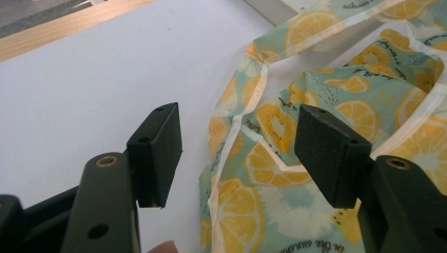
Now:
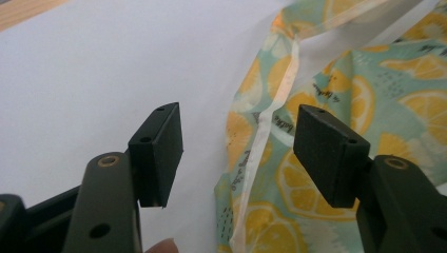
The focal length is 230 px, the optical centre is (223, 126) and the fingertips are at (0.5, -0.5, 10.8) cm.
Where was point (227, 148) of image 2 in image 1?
[209, 144]
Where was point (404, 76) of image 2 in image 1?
[339, 90]
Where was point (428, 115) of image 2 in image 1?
[353, 117]
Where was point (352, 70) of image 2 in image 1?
[305, 86]
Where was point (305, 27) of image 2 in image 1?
[272, 54]
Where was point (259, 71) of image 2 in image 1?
[235, 86]
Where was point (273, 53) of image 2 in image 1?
[246, 73]
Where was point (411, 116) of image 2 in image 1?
[342, 118]
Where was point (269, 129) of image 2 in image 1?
[239, 127]
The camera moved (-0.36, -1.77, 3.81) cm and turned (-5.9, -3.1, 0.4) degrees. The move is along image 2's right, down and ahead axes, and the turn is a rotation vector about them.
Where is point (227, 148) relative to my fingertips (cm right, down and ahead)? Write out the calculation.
In image 1: (209, 144)
Lens distortion: small
Without the rotation = (209, 144) rotated by (5.9, 3.1, -0.4) degrees = (222, 120)
Shift in y = 120 - 148 = -28 px
Pixels from centre = 120 - 126 = -6 px
Depth = (focal length * move down - pixels from centre * move ahead) / shift = (230 * (-1.77) - (-6) * 3.81) / (-28) = (-407.1 - (-22.86)) / (-28) = -384.24 / (-28) = 13.7 cm
Right of the camera = (x - centre x) * depth / focal length = (227 - 223) * 13.7 / 230 = 0.2 cm
Down from the camera = (y - centre y) * depth / focal length = (148 - 126) * 13.7 / 230 = 1.3 cm
From the fingertips = (right, down, depth) - fingertips = (0.2, 1.3, 13.7) - (0.5, -0.5, 10.8) = (-0.3, 1.8, 2.9) cm
Between the fingers? no
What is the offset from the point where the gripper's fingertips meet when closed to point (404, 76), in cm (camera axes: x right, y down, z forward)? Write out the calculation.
In image 1: (339, 90)
Lens distortion: small
Without the rotation = (339, 90) rotated by (5.9, 3.1, -0.4) degrees = (358, 63)
Shift in x = 358 - 404 = -46 px
Pixels from centre = 358 - 223 = 135 px
Depth = (focal length * move right - pixels from centre * move ahead) / shift = (230 * (-0.36) - 135 * 3.81) / (-46) = (-82.8 - 514.35) / (-46) = -597.15 / (-46) = 13.0 cm
Right of the camera: about 10.4 cm
Down from the camera: about -2.9 cm
From the fingertips = (right, down, depth) - fingertips = (10.4, -2.9, 13.0) - (0.5, -0.5, 10.8) = (9.9, -2.4, 2.2) cm
Between the fingers? no
